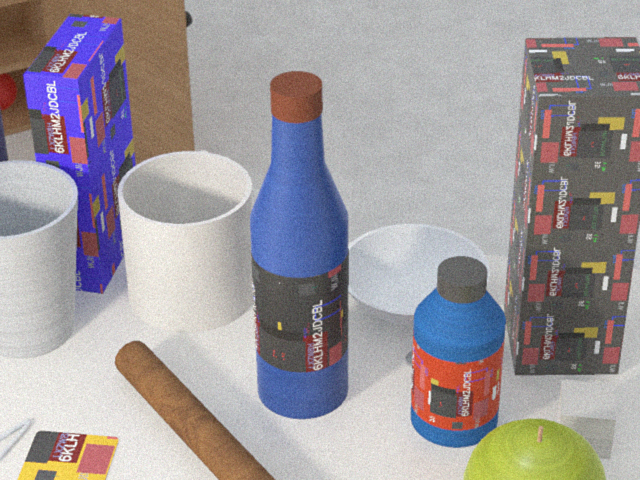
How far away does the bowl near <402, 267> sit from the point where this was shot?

109.1 centimeters

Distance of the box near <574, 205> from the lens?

92.3 centimeters

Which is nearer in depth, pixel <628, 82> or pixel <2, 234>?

pixel <628, 82>

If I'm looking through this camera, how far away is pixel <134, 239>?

101.5 centimeters

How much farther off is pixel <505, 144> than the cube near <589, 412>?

189.6 centimeters

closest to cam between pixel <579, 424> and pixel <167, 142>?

pixel <579, 424>

